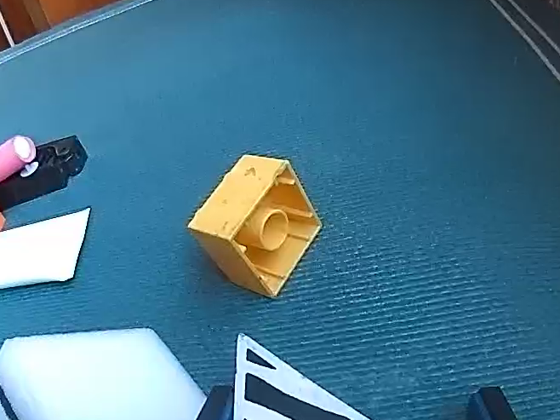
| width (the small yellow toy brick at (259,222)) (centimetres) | 4 |
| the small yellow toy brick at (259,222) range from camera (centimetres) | 15 |
